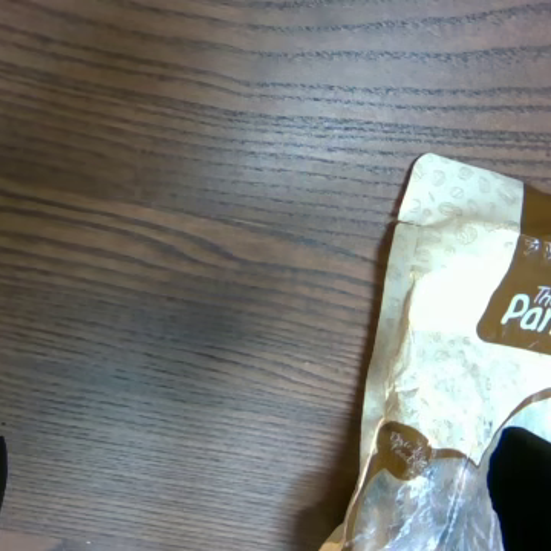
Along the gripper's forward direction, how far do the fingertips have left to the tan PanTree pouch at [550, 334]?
around 96 mm

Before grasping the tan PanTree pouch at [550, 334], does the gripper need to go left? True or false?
false

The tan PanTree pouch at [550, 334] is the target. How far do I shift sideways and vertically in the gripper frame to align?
127 mm right, then 35 mm down

